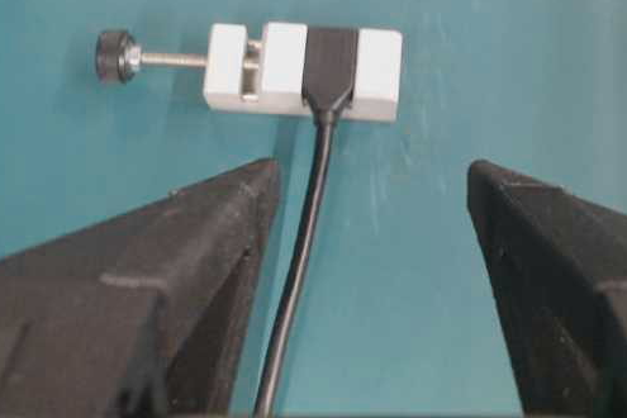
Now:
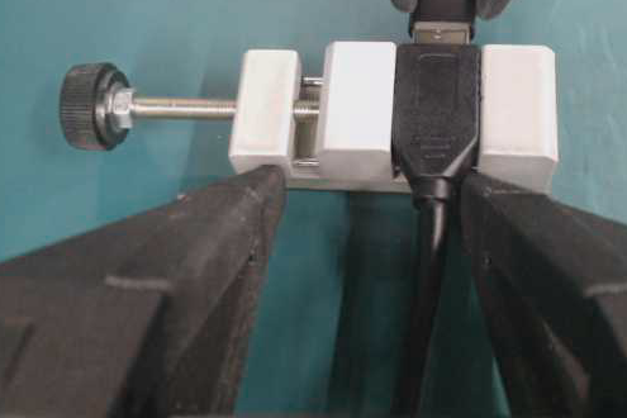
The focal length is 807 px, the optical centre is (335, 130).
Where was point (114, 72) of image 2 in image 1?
[128, 36]
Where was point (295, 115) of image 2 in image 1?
[244, 68]
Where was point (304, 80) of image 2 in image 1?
[249, 44]
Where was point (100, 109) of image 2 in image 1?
[121, 60]
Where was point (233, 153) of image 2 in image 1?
[205, 91]
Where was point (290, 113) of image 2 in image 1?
[241, 67]
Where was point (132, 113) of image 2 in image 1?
[140, 62]
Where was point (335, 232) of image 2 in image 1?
[266, 139]
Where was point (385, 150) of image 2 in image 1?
[298, 92]
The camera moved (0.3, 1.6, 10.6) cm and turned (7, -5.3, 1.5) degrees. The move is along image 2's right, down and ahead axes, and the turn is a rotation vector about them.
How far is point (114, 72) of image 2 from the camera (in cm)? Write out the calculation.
In image 1: (128, 36)
Lens distortion: small
Without the rotation = (128, 36) rotated by (-7, 5.3, -1.5) degrees = (206, 140)
Shift in x = 206 - 114 = 92 px
Pixels from centre = 206 - 335 = -129 px
Depth = (focal length * move right - pixels from centre * move ahead) / shift = (807 * 0.3 - (-129) * 10.6) / 92 = (242.1 - (-1367.4)) / 92 = 1609.5 / 92 = 17.5 cm
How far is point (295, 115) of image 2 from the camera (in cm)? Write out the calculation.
In image 1: (244, 68)
Lens distortion: small
Without the rotation = (244, 68) rotated by (-7, 5.3, -1.5) degrees = (319, 168)
Shift in y = 168 - 115 = 53 px
Pixels from centre = 168 - 130 = 38 px
Depth = (focal length * move down - pixels from centre * move ahead) / shift = (807 * 1.6 - 38 * 10.6) / 53 = (1291.2 - 402.8) / 53 = 888.4 / 53 = 16.8 cm
